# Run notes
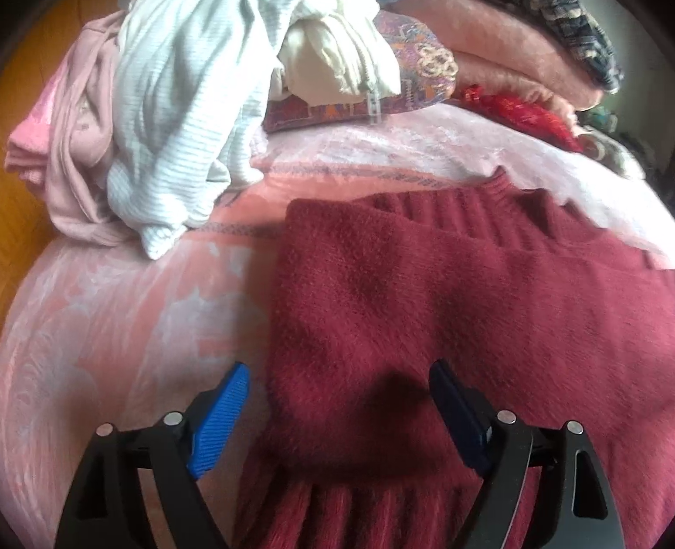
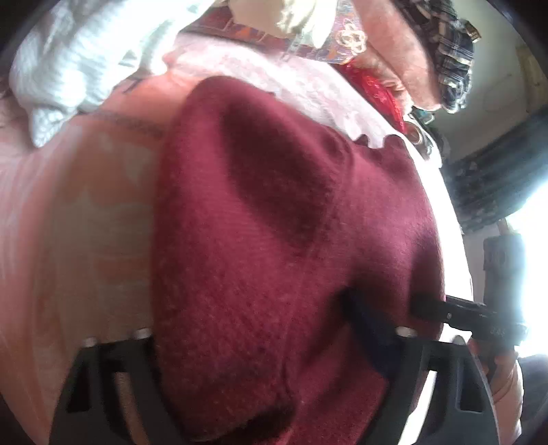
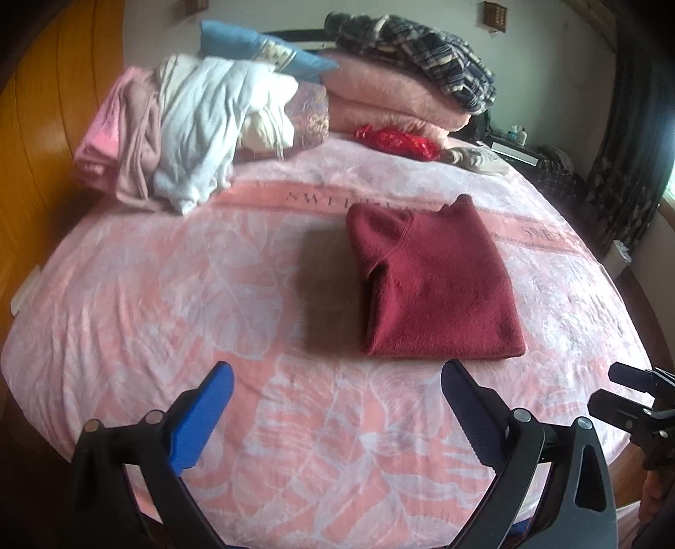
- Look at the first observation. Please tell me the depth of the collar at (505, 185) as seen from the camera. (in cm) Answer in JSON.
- {"result_cm": 22.2}
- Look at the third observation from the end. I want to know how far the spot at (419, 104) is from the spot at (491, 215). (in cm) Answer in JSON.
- {"result_cm": 21.4}
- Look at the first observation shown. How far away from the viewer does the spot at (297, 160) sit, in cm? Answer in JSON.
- {"result_cm": 29.8}
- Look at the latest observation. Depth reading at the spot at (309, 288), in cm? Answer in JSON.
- {"result_cm": 36.6}
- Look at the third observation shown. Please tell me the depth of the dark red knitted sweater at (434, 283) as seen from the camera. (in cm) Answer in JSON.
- {"result_cm": 32.3}
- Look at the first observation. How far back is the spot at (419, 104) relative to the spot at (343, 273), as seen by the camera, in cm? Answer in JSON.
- {"result_cm": 15.2}
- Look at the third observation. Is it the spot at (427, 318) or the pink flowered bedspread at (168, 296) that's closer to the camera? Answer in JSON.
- {"result": "spot at (427, 318)"}
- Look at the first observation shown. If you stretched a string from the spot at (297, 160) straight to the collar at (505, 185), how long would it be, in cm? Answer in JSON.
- {"result_cm": 23.3}
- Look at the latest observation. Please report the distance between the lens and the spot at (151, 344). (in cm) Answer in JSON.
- {"result_cm": 28.5}
